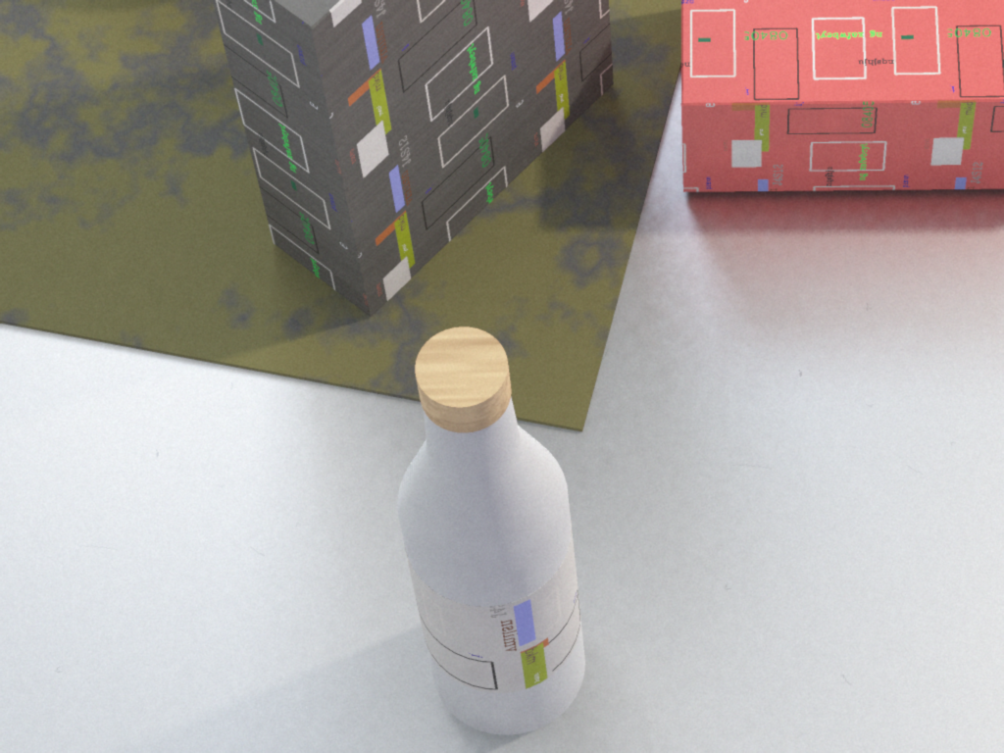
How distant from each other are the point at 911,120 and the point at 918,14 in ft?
0.151

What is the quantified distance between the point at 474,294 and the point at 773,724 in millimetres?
229

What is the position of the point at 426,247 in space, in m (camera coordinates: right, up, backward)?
(-0.032, 0.054, -1.216)

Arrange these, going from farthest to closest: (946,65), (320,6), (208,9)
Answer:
(208,9), (946,65), (320,6)

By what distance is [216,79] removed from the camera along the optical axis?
4.208ft

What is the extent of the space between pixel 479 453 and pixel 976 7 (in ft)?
1.181

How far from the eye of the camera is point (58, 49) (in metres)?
1.297

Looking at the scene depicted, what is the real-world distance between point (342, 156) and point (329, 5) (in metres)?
0.084

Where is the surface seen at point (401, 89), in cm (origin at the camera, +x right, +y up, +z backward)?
(-3.9, 11.1, -112.0)

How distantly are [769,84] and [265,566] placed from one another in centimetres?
28.2

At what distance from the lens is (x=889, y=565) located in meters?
1.144

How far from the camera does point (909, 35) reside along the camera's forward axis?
46.82 inches

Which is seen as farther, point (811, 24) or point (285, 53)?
point (811, 24)

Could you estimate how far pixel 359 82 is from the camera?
1.091 meters

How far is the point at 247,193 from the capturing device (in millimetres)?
1251

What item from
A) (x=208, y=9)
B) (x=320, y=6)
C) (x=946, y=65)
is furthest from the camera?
(x=208, y=9)

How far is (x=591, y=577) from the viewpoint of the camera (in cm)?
115.0

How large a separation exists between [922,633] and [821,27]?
10.01 inches

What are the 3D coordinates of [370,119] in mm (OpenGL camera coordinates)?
(-51, 99, -1114)

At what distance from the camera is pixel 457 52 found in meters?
1.138

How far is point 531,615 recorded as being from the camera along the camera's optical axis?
3.395 ft

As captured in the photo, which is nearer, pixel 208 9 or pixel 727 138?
pixel 727 138
